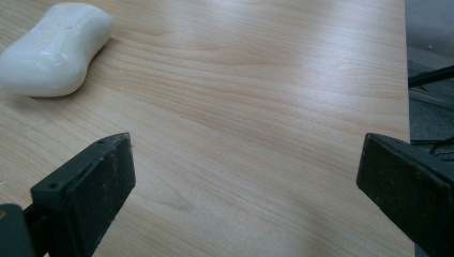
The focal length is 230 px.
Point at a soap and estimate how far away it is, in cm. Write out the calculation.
Position in the image: (53, 48)
Edge pixels: (27, 33), (86, 69)
Size in the image = sqrt((86 - 27)^2 + (69 - 33)^2) = 69 px
Physical size ≈ 4.3 cm
Depth = focal length * physical size / size in the image = 230 * 4.3 / 69 = 14.3 cm
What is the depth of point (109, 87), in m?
0.164
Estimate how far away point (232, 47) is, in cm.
19.8
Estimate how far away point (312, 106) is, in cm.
15.5
